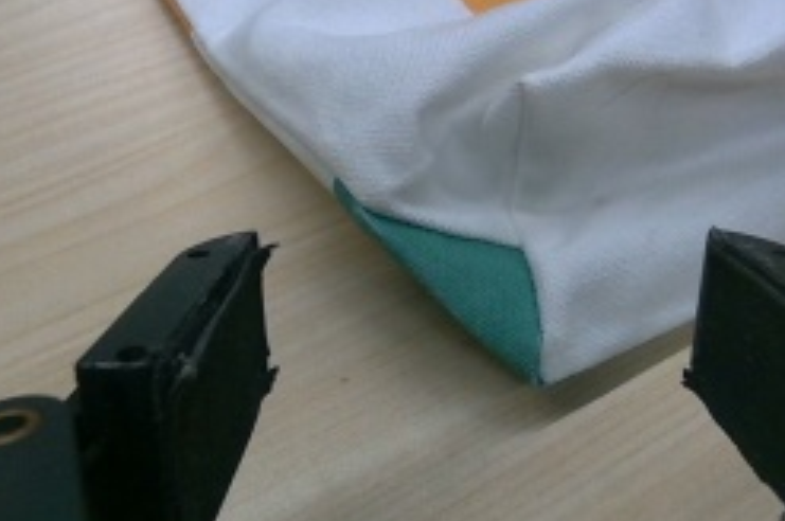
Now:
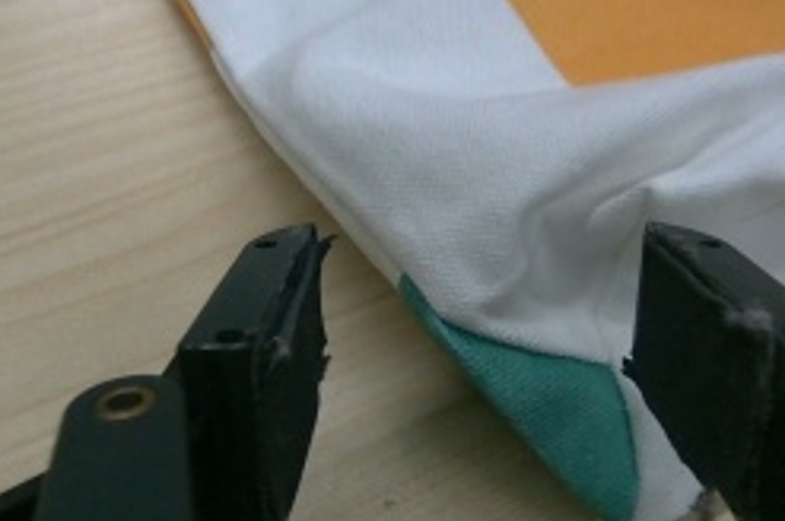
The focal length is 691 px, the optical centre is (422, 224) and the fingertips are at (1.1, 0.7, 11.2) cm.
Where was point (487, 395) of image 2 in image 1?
[406, 266]
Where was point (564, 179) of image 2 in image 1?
[452, 82]
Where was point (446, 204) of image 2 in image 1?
[361, 113]
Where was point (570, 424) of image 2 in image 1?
[479, 288]
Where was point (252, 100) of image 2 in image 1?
[221, 63]
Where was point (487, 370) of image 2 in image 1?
[404, 246]
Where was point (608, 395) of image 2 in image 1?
[515, 268]
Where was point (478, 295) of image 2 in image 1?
[390, 183]
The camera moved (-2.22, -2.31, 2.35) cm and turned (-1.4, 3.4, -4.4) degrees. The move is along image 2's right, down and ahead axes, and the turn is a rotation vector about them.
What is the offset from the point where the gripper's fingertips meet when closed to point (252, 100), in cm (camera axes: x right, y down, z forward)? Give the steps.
Match in image 1: (221, 63)
Lens distortion: small
Corrected for the turn = (221, 63) rotated by (1.4, -3.4, 4.4) degrees = (188, 25)
Parallax in y = 25 - 100 = -75 px
Pixels from centre = 25 - 224 = -199 px
Depth = (focal length × move down - pixels from centre × move ahead) / parallax = (691 × (-2.31) - (-199) × 2.35) / (-75) = (-1596.21 - (-467.65)) / (-75) = -1128.56 / (-75) = 15.0 cm
Right of the camera = (x - centre x) × depth / focal length = (252 - 422) × 15.0 / 691 = -3.7 cm
Down from the camera = (y - centre y) × depth / focal length = (100 - 224) × 15.0 / 691 = -2.7 cm
From the fingertips = (right, down, depth) - fingertips = (-3.7, -2.7, 15.0) - (1.1, 0.7, 11.2) = (-4.8, -3.4, 3.8) cm
Between the fingers? no
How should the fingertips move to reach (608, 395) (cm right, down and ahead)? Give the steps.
Match in image 1: (515, 268)
Lens distortion: small
Corrected for the turn = (515, 268) rotated by (1.4, -3.4, 4.4) degrees = (471, 256)
Parallax in y = 256 - 395 = -139 px
Pixels from centre = 256 - 224 = 32 px
Depth = (focal length × move down - pixels from centre × move ahead) / parallax = (691 × (-2.31) - 32 × 2.35) / (-139) = (-1596.21 - 75.2) / (-139) = -1671.41 / (-139) = 12.0 cm
Right of the camera = (x - centre x) × depth / focal length = (608 - 422) × 12.0 / 691 = 3.2 cm
Down from the camera = (y - centre y) × depth / focal length = (395 - 224) × 12.0 / 691 = 3.0 cm
From the fingertips = (right, down, depth) - fingertips = (3.2, 3.0, 12.0) - (1.1, 0.7, 11.2) = (2.1, 2.3, 0.8) cm
Between the fingers? no
